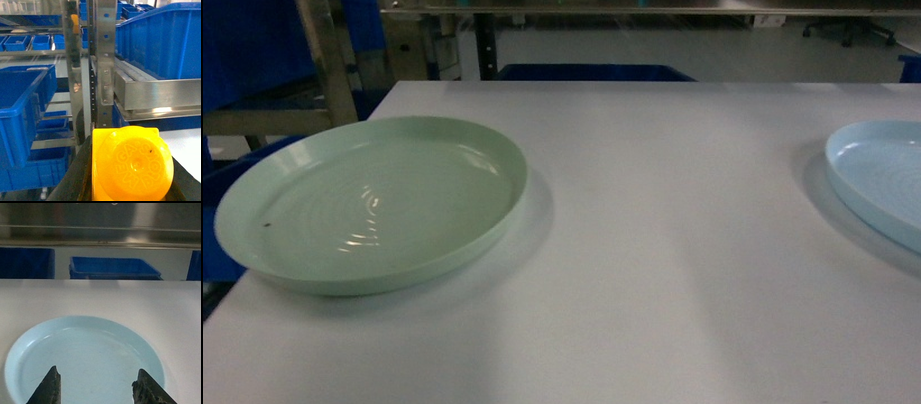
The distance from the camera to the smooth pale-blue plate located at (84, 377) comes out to 12.1 inches.
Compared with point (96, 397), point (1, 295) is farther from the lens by 6.6 inches.
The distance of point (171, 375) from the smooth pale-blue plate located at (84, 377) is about 4.4 inches.
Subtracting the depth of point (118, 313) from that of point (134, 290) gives 2.7 inches.
